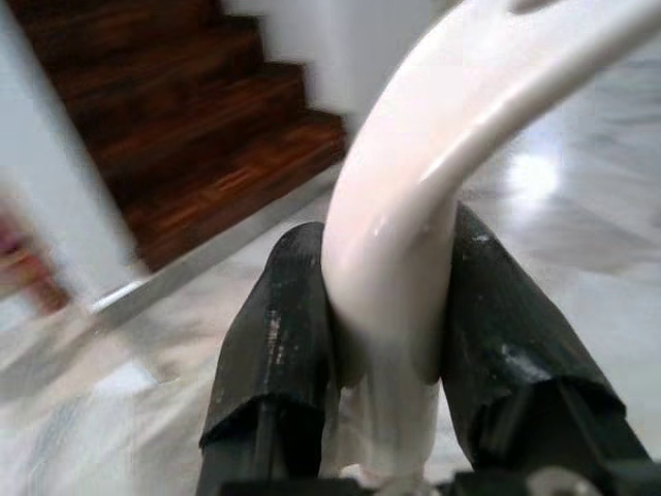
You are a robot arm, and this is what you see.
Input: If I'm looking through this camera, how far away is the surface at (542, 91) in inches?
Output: Estimated at 3.1 inches.
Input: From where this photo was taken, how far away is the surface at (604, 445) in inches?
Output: I'd say 3.1 inches.
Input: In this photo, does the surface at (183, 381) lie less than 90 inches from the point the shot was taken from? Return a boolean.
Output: True
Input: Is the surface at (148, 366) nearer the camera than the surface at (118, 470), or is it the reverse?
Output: The surface at (118, 470) is closer.
